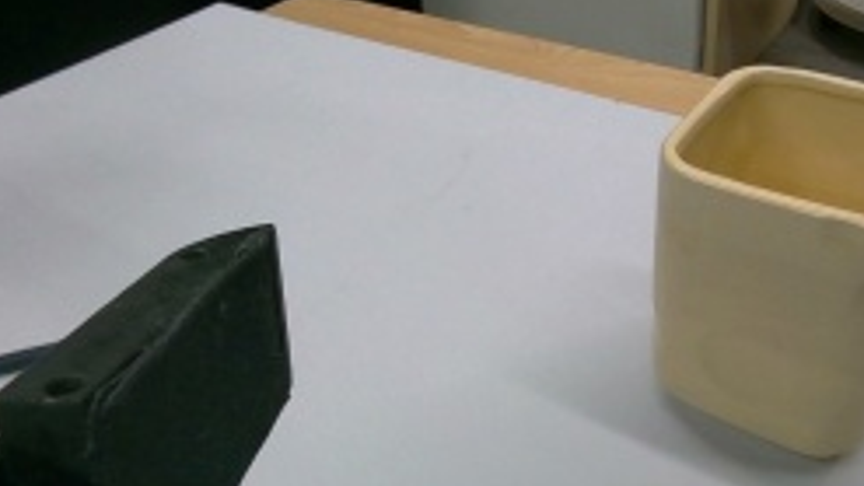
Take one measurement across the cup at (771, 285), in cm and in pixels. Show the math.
Real size ~ 12.7 cm
Edges: (730, 423), (834, 79)
Apparent size = sqrt((834 - 730)**2 + (423 - 79)**2) = 359 px
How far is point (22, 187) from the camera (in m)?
0.445
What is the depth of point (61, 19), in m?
1.240
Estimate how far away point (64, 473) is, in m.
0.059
